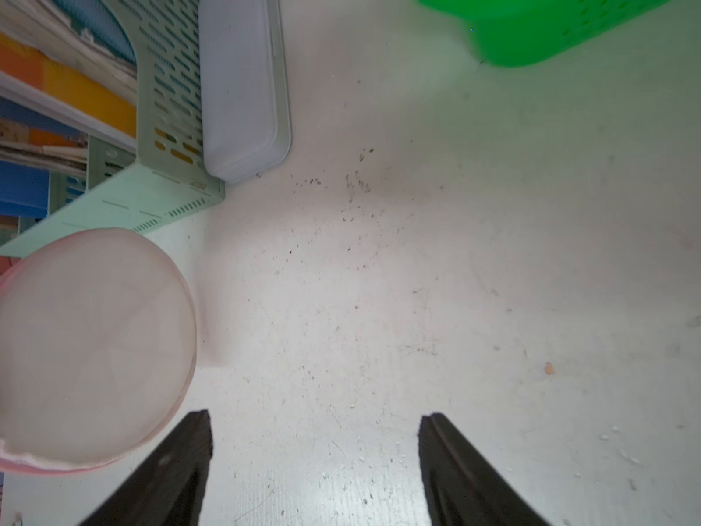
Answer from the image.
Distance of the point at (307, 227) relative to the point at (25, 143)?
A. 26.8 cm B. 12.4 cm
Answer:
A.
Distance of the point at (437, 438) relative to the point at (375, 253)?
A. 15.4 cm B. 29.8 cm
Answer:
A.
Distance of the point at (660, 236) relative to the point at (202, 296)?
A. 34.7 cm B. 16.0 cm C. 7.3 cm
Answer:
A.
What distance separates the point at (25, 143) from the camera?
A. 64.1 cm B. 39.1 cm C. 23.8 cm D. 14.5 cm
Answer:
C.
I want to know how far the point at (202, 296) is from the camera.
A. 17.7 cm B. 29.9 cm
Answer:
B.
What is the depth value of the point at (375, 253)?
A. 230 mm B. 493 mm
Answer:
A.
